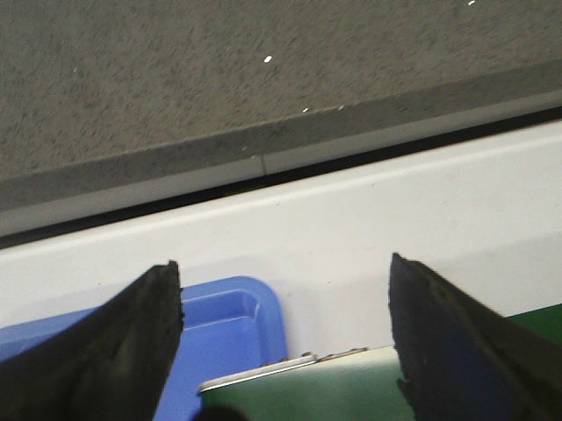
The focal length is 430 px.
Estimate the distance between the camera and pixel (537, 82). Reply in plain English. The camera depth at pixel (537, 82) is 15.2 inches.
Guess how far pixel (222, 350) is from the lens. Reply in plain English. Pixel (222, 350) appears at a camera distance of 13.9 inches.
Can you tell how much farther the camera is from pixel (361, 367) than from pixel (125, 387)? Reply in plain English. Along the optical axis, pixel (361, 367) lies beyond pixel (125, 387) by 7.5 inches.
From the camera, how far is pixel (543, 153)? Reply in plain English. From the look of it, pixel (543, 153) is 16.8 inches from the camera.
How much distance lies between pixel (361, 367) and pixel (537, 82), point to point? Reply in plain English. A straight line from pixel (361, 367) to pixel (537, 82) would be 11.6 inches long.
